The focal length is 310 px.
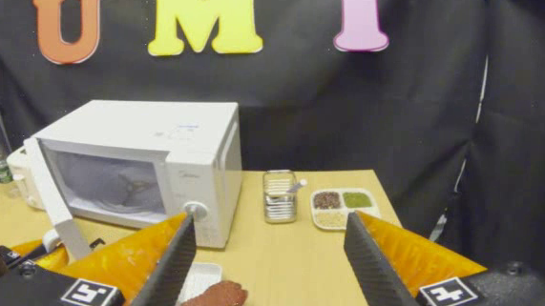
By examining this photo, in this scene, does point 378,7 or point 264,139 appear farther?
point 264,139

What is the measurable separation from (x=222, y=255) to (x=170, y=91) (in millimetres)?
610

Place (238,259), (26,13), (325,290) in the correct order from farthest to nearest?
(26,13)
(238,259)
(325,290)

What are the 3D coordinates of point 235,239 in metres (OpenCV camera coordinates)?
(-0.075, 0.211, 0.624)

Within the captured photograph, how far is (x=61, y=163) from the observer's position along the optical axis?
1.865 feet

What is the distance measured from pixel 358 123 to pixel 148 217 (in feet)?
2.28

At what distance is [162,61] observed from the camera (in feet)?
2.91

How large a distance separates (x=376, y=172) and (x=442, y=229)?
56.2 centimetres

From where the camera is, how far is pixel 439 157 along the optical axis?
1.02 meters

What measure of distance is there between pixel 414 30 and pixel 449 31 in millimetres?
131

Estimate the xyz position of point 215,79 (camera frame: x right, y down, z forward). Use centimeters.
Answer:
(-17.6, -25.2, 90.1)

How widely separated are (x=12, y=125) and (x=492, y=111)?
184.6 centimetres

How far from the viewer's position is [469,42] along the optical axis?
814 millimetres

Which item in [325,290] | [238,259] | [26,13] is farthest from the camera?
[26,13]

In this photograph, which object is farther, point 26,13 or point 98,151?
point 26,13

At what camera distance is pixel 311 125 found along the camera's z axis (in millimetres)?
962

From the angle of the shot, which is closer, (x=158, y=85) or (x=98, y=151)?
(x=98, y=151)

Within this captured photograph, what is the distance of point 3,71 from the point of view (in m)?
0.82

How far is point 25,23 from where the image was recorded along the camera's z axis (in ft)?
2.43

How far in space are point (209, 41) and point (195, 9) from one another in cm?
12.6

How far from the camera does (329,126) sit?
96.3 cm

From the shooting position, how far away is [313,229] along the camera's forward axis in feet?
2.14

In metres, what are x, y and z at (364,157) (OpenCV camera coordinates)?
(0.310, 0.026, 1.016)
